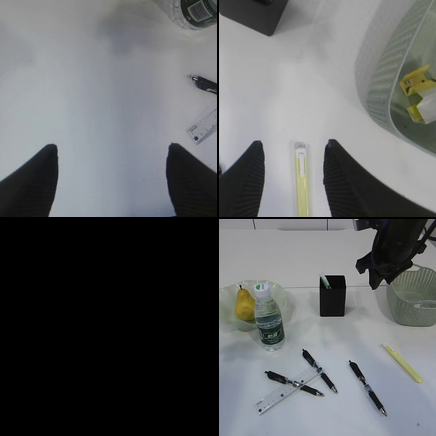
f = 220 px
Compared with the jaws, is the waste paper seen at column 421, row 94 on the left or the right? Right
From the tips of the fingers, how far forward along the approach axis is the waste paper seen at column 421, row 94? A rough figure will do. ~165 millimeters
